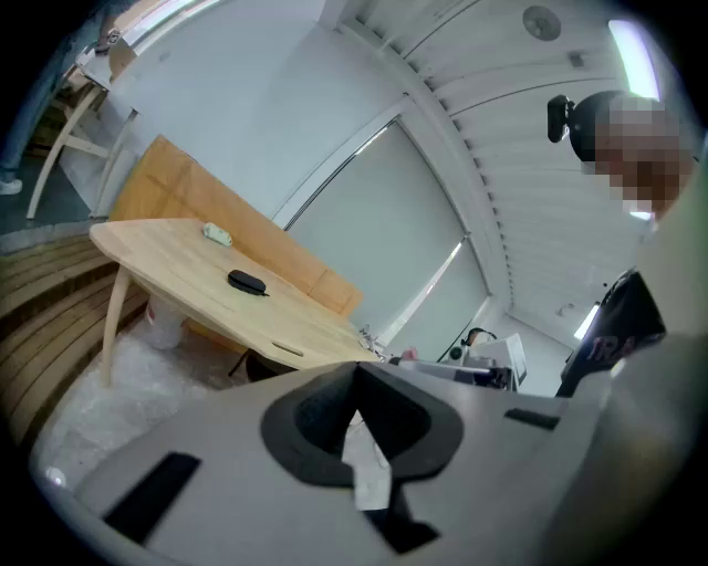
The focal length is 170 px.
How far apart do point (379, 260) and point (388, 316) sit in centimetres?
68.7

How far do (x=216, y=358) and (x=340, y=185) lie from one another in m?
1.583

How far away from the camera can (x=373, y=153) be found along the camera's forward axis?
124.7 centimetres

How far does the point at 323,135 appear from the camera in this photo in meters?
0.940

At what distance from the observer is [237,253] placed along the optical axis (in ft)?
2.700

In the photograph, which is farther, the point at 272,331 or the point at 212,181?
the point at 212,181

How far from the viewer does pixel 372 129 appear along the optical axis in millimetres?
1031

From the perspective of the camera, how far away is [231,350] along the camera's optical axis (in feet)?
3.411

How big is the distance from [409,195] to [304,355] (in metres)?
1.641

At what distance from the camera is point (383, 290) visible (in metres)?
1.711

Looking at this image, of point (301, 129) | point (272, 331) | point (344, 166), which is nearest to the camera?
point (272, 331)

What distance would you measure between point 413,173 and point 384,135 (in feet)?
1.507

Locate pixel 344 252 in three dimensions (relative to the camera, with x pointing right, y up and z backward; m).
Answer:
(-0.087, 0.238, -1.422)

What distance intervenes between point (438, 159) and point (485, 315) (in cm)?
291.4

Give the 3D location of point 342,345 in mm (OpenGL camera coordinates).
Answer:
(-62, -333, -807)

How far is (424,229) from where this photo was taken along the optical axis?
1691 millimetres

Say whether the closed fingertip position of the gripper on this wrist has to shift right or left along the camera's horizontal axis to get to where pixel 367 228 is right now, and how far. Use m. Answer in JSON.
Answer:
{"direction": "right", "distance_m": 0.109}

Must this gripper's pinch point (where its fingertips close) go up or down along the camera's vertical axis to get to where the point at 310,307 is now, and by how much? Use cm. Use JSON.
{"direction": "down", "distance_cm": 11.7}

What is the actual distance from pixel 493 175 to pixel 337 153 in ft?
5.504

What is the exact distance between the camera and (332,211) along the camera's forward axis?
1276 mm

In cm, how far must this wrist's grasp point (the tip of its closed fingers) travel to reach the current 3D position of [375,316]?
172.4

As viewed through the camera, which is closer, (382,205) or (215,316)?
(215,316)

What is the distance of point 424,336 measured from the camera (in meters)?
2.254

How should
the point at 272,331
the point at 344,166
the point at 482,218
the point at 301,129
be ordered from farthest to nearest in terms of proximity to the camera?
the point at 482,218 → the point at 344,166 → the point at 301,129 → the point at 272,331

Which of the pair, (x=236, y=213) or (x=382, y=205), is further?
(x=382, y=205)

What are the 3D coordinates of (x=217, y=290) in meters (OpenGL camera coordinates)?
(-0.432, -0.032, -0.436)

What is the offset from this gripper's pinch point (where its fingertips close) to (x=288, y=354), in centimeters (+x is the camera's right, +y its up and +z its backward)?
(-20.6, -16.9, -34.2)
